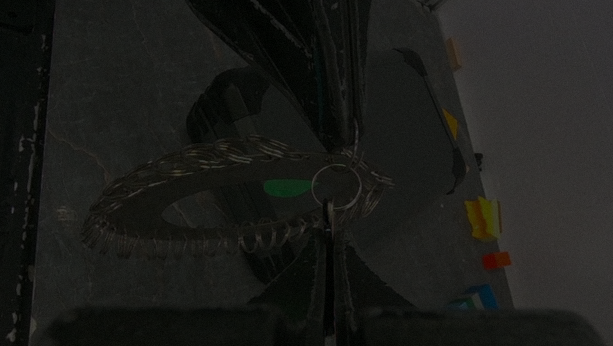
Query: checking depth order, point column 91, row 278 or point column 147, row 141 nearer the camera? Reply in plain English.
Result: It looks like point column 91, row 278 is nearer.
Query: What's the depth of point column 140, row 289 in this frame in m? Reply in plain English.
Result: 0.353 m, roughly.
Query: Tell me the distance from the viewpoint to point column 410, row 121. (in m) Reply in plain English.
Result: 0.497 m from the camera.
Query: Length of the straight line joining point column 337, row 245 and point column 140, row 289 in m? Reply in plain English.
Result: 0.292 m
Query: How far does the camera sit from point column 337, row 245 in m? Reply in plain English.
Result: It's roughly 0.121 m from the lens.
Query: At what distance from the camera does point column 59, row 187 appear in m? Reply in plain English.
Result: It's roughly 0.349 m from the lens.
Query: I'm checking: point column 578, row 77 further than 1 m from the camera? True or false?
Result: False.
